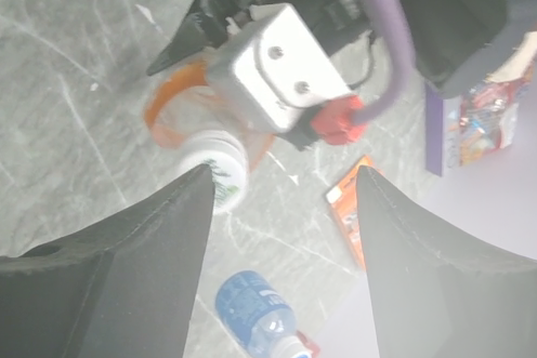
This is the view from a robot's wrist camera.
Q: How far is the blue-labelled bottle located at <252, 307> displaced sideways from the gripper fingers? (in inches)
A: Probably 1.6 inches left.
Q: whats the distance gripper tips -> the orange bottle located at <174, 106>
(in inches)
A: The orange bottle located at <174, 106> is 3.2 inches away.
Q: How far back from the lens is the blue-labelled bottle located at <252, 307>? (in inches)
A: 16.4 inches from the camera.
